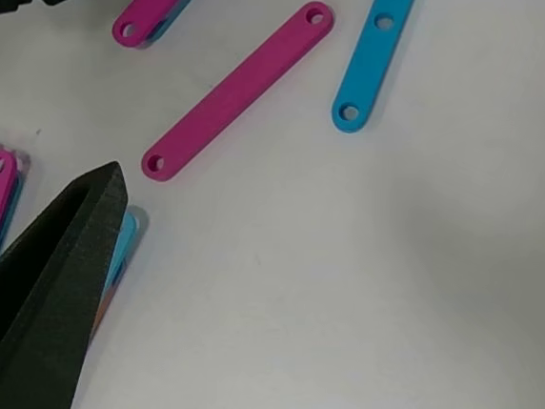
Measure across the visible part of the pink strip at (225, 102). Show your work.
Physical span ≈ 12.9 cm
Endpoints: (147, 175), (329, 7)
Span in pixels = sqrt((329 - 147)^2 + (175 - 7)^2) = 248 px
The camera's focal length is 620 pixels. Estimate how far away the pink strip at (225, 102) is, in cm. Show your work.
Distance from the camera = focal length * physical span / span in pixels = 620 * 12.9 / 248 = 32.2 cm
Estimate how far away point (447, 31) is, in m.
0.31
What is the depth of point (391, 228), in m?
0.29
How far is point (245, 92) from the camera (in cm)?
32.0
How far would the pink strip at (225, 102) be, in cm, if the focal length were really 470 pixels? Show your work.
Distance from the camera = focal length * physical span / span in pixels = 470 * 12.9 / 248 = 24.4 cm
